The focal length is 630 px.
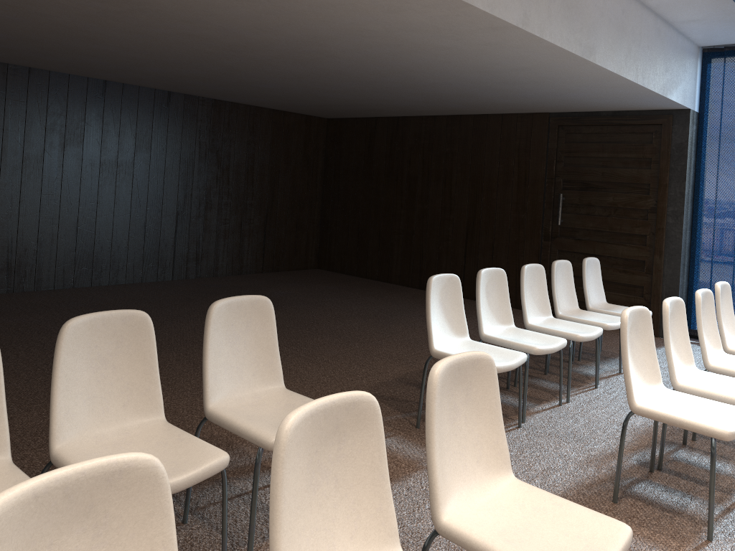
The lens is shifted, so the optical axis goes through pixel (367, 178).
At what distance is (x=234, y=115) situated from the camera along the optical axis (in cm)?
889

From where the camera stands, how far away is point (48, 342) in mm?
5035

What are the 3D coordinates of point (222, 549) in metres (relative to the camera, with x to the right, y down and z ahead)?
(-0.52, 1.32, 2.23)

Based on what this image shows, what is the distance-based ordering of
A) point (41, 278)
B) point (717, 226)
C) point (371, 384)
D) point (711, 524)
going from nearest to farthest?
point (711, 524)
point (371, 384)
point (717, 226)
point (41, 278)

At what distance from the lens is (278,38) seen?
15.1 feet

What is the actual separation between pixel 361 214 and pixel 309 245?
108cm

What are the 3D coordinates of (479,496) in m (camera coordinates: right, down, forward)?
(0.36, 1.02, 2.02)

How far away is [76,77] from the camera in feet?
23.7

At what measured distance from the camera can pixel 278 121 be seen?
9491 millimetres

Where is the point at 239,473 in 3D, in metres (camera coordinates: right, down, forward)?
(-0.62, 1.43, 3.05)

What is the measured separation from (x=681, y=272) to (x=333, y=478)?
614 cm

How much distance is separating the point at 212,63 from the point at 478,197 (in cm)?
403

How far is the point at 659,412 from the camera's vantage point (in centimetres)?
293

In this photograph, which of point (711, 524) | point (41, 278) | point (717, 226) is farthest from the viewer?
point (41, 278)

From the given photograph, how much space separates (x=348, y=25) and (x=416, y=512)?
2821 millimetres

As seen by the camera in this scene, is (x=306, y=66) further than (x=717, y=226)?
No

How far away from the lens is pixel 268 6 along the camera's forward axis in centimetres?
376

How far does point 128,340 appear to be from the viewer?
242 cm

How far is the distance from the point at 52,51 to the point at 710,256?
6893mm

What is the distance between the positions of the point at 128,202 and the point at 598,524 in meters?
6.96

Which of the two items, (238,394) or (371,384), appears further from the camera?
(371,384)

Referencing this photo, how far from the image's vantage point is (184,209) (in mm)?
8361

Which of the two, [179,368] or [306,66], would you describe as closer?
[179,368]
